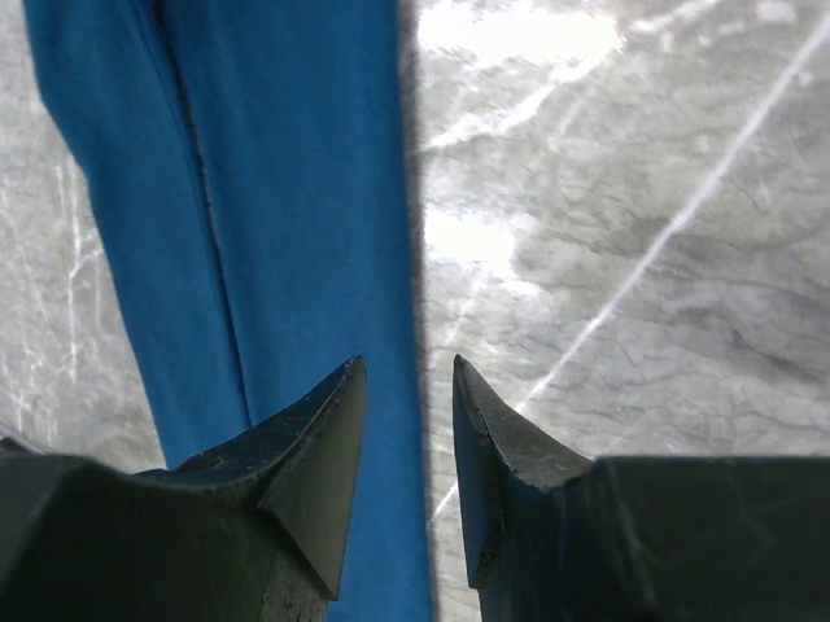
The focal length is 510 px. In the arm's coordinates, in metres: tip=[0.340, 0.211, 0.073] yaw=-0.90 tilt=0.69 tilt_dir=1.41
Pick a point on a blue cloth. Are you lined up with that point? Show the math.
Blue cloth: pixel (254, 106)
Going straight down, the gripper lands at: (488, 306)
Offset right in the image ≈ -0.102 m
Offset up in the image ≈ 0.073 m
Image right, in the arm's axes = (cos(yaw), sin(yaw)) = (cos(-0.90), sin(-0.90)) = (0.622, -0.783)
Image up, in the arm's axes = (-sin(yaw), cos(yaw)) = (0.783, 0.622)
Move = offset right × image right + offset up × image up = -0.102 × (0.622, -0.783) + 0.073 × (0.783, 0.622) = (-0.006, 0.125) m
Goal = tip + move = (0.340, 0.211) + (-0.006, 0.125) = (0.334, 0.336) m
Length of the move = √((-0.006)² + 0.125²) = 0.125 m
Lined up (within 0.02 m)? 0.125 ≥ 0.02, so no
